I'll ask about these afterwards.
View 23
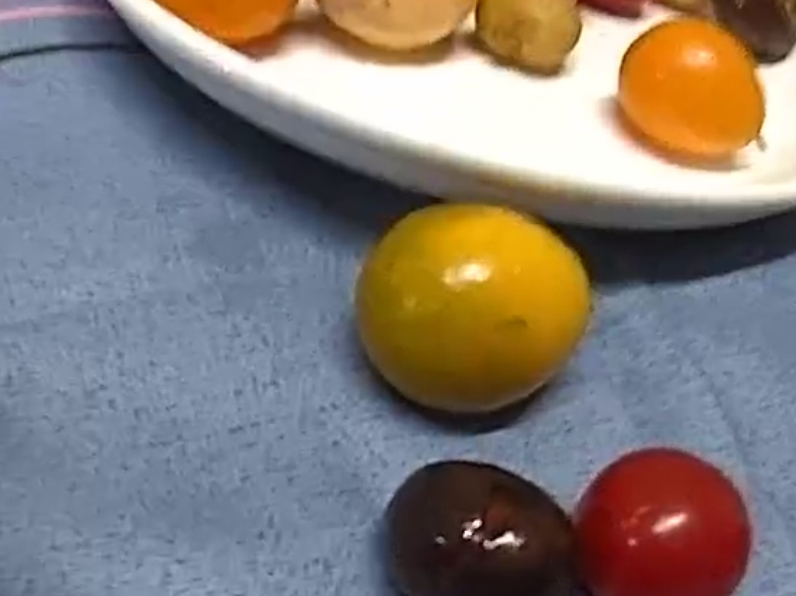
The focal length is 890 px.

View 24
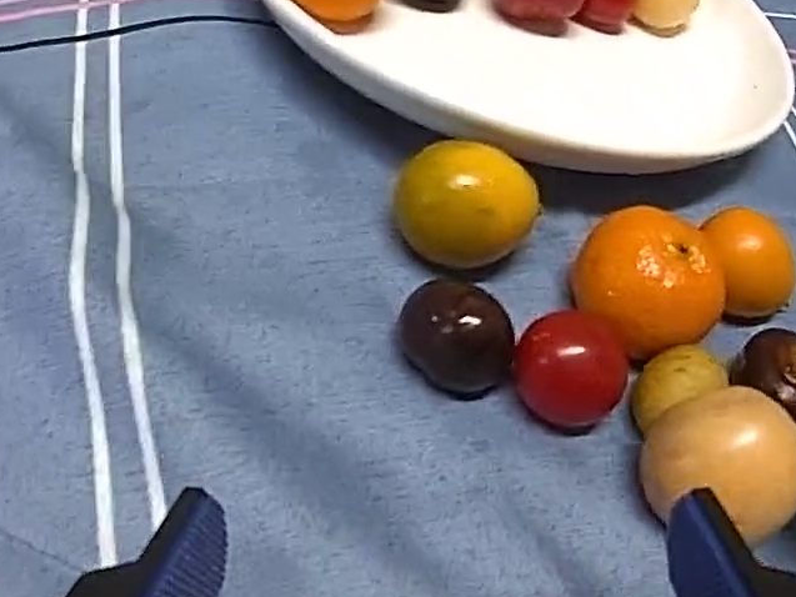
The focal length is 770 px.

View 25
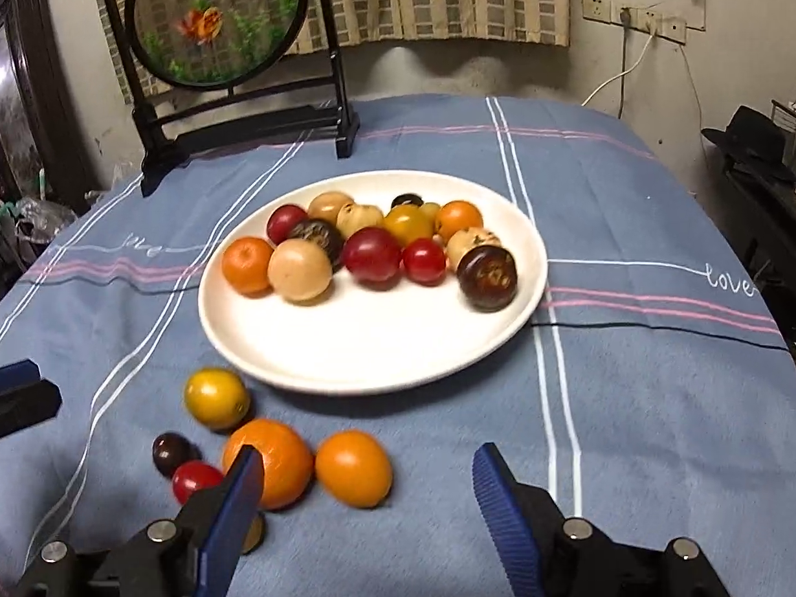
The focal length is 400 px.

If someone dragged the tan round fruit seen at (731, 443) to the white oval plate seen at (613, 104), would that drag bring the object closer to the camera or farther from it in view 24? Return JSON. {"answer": "farther"}
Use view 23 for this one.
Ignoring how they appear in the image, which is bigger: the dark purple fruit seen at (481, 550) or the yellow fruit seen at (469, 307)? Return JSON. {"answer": "yellow fruit"}
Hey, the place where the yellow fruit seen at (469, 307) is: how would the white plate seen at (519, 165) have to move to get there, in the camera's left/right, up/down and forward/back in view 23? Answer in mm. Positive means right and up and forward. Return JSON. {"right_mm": -10, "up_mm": -29, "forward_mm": -16}
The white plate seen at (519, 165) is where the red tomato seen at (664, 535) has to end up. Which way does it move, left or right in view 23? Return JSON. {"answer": "left"}
